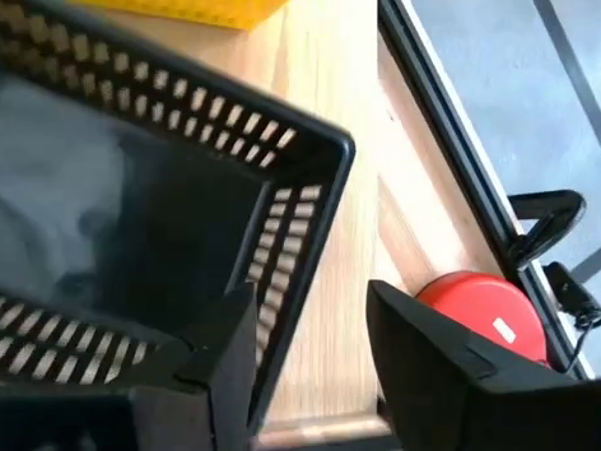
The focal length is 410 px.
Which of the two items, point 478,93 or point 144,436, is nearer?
point 144,436

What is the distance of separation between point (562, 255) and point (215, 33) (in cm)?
164.0

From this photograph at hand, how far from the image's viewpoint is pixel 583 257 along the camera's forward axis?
5.019ft

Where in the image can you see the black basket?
[103, 215]

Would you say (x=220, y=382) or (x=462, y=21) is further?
(x=462, y=21)

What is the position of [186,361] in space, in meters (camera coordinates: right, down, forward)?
(-0.018, 0.021, 0.063)

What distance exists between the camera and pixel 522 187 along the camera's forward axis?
4.793 feet

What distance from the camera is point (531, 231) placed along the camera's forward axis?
1.298 feet

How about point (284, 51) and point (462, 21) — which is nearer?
point (284, 51)

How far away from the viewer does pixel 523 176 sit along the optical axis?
1465 millimetres

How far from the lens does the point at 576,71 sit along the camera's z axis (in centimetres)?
155.1

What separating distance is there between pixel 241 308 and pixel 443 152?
0.344m

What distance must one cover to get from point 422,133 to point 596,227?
1.526m

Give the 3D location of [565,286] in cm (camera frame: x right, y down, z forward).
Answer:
(26.7, 6.1, 42.6)

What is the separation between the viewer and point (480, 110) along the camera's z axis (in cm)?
142.0

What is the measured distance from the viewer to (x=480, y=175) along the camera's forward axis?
1.268ft

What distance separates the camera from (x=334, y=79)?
8.08 inches

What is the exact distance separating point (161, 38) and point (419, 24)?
273mm
